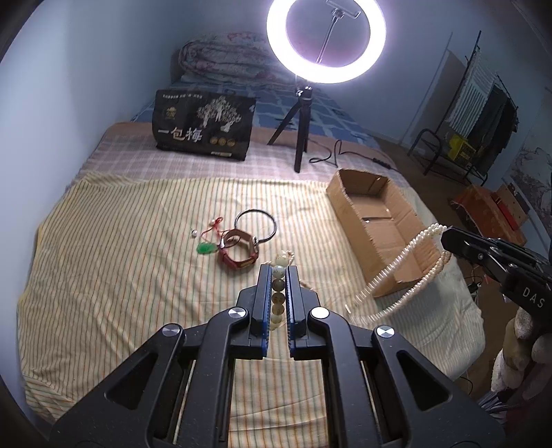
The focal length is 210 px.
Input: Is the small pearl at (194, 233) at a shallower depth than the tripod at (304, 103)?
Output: Yes
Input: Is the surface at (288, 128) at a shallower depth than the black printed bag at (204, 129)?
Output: No
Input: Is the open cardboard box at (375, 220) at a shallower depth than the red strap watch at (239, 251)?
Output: No
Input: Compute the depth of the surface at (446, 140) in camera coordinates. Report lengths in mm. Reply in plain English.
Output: The camera sees the surface at (446, 140) at a depth of 1631 mm.
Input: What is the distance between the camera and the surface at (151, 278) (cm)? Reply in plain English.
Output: The z-distance from the camera to the surface at (151, 278) is 25.1 cm.
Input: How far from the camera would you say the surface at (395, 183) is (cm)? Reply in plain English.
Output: The surface at (395, 183) is at a depth of 59.7 cm.
